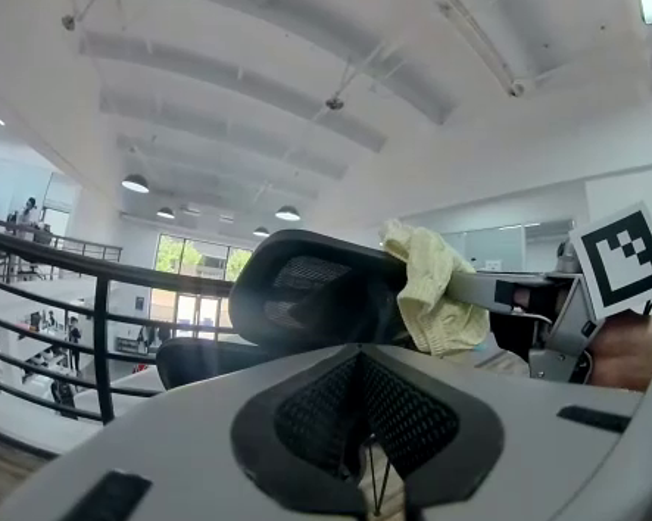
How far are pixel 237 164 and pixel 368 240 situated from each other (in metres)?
3.64

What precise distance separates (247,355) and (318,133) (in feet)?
14.27

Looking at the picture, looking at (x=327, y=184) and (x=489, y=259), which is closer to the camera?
(x=489, y=259)

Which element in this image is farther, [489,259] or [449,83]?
[489,259]

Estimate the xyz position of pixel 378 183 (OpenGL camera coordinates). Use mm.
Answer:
(1003, 1483, -4001)

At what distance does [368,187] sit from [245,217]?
442.7cm

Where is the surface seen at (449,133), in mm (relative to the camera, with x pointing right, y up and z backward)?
(1773, 1841, -2592)

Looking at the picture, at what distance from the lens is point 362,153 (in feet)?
14.25

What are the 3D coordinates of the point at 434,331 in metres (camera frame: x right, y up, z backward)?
(0.103, -0.071, -0.196)

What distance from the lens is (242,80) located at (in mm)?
2723

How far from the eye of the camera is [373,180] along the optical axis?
13.690ft

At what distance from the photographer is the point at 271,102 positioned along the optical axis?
3003mm

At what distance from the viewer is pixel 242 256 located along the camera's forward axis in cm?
693.4

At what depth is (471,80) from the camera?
1908 millimetres

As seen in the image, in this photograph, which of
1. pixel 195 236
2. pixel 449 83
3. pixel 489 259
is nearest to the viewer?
pixel 449 83

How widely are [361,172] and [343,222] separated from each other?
1.21 m

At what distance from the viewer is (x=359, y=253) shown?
0.704 feet

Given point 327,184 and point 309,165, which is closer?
point 309,165

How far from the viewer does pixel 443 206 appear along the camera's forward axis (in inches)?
108.97

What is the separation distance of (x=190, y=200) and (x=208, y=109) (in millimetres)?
3460

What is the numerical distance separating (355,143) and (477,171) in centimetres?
237.8

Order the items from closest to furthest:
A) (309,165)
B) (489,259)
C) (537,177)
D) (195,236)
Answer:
(537,177) → (489,259) → (309,165) → (195,236)

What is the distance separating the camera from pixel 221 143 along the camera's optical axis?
420.9 centimetres
